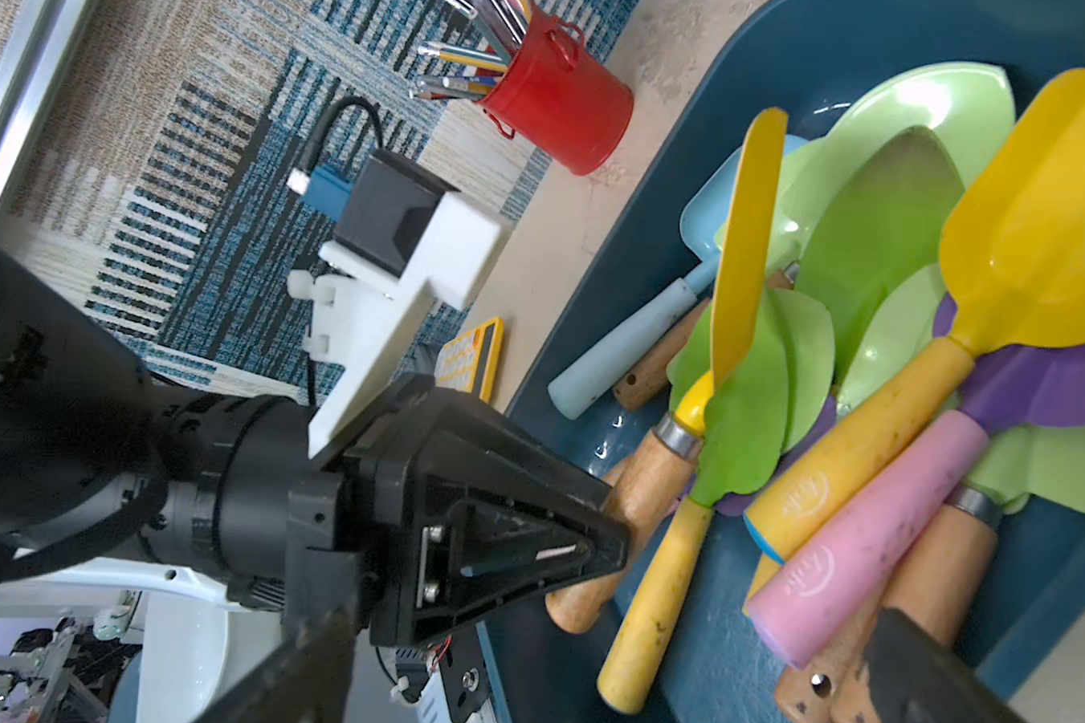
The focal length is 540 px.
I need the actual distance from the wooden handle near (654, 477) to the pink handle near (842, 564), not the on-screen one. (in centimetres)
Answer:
Approx. 7.0 centimetres.
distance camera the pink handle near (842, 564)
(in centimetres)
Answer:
Approx. 18.6 centimetres.
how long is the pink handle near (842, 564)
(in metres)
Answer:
Approx. 0.104 metres.
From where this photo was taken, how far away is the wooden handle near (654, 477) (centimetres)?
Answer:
Approx. 20.3 centimetres.
